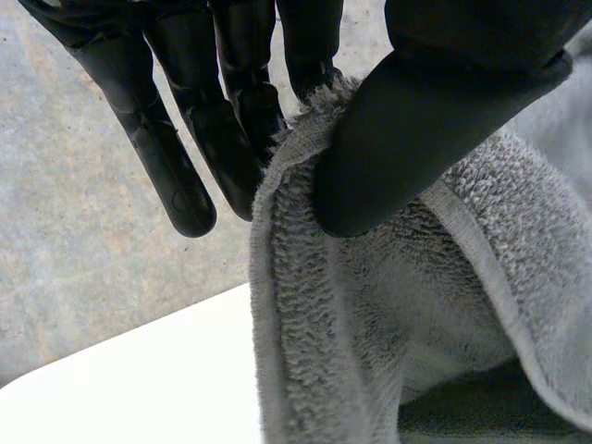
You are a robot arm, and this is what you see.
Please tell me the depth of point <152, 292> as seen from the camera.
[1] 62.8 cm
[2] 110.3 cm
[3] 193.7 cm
[1] 62.8 cm
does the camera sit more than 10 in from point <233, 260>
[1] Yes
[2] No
[1] Yes
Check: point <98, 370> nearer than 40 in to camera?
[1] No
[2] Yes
[2] Yes
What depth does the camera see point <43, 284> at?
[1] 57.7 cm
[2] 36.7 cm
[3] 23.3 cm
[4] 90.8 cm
[1] 57.7 cm
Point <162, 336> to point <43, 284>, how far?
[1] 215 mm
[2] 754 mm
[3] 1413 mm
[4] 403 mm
[1] 215 mm
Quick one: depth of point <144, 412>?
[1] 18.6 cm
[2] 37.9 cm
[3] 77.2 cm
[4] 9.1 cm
[2] 37.9 cm
